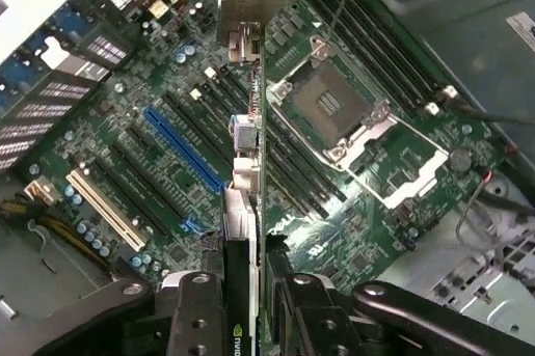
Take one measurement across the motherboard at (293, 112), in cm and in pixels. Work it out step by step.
True span ≈ 30.5 cm
Opposite edges: (135, 270), (391, 15)
Span in the image = sqrt((391 - 135)^2 + (270 - 15)^2) = 361 px
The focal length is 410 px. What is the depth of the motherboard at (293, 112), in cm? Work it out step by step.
Distance = focal length * true span / span in the image = 410 * 30.5 / 361 = 34.6 cm
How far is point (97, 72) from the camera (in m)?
0.309
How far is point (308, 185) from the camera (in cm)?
34.6
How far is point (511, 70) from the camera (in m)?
0.277
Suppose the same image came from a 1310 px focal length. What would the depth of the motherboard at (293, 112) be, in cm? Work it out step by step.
Distance = focal length * true span / span in the image = 1310 * 30.5 / 361 = 110.7 cm
